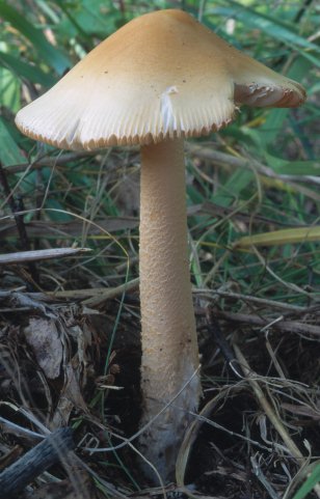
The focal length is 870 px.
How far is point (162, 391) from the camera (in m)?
0.28
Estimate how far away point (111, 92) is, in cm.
22.8
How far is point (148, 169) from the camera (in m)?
0.26
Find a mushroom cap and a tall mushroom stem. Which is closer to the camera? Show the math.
Mushroom cap: pixel (153, 88), depth: about 22.6 cm
Tall mushroom stem: pixel (164, 304), depth: about 27.2 cm
Comparison: 22.6 < 27.2
Closer to the camera: mushroom cap
